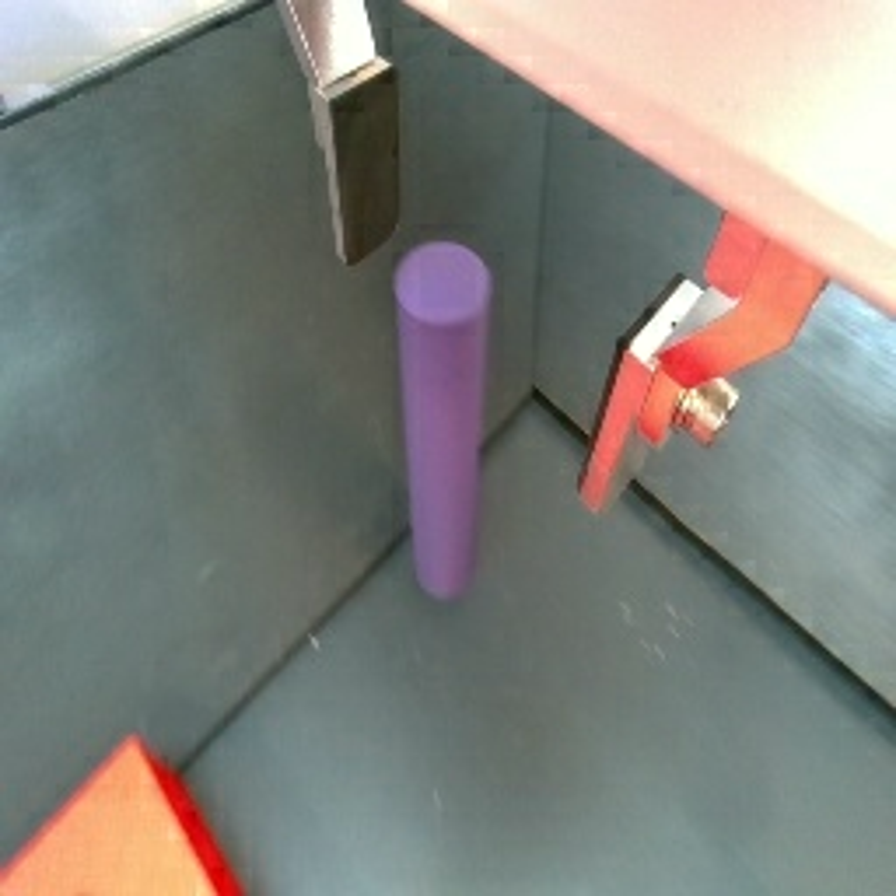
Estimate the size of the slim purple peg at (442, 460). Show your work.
Physical size: about 14.7 cm
Edges: (442, 243), (442, 596)
Size in pixels = 596 - 243 = 353 px
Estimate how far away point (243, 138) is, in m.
0.259
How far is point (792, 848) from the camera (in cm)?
24.1
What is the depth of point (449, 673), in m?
0.279
